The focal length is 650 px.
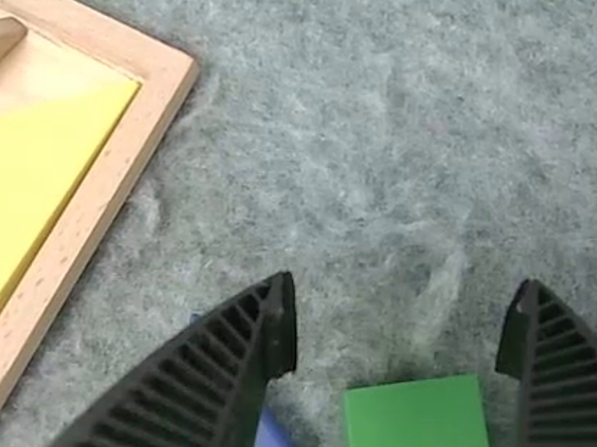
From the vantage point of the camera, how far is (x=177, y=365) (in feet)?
0.332

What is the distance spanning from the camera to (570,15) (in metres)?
0.203

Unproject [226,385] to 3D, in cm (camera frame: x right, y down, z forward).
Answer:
(-1.1, 2.4, 10.1)

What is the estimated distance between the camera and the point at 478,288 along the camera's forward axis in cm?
18.9

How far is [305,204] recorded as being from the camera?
0.644ft

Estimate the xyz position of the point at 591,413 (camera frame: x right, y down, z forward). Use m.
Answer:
(0.042, 0.027, 0.095)

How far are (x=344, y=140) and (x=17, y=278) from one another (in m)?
0.103

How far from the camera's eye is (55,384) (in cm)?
19.1

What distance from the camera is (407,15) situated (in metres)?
0.206

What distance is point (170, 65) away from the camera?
7.83 inches

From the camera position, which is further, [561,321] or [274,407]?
[274,407]

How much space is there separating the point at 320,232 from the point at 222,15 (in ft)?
0.256

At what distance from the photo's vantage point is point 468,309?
0.618 ft

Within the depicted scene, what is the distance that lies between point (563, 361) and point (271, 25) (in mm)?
142

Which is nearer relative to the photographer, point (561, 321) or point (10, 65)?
point (561, 321)

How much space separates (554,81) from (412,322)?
88 mm

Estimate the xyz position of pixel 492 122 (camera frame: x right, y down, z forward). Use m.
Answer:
(0.060, -0.031, 0.198)

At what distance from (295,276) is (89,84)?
0.289 ft

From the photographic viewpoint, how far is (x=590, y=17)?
20.2cm

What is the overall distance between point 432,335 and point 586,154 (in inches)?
2.85
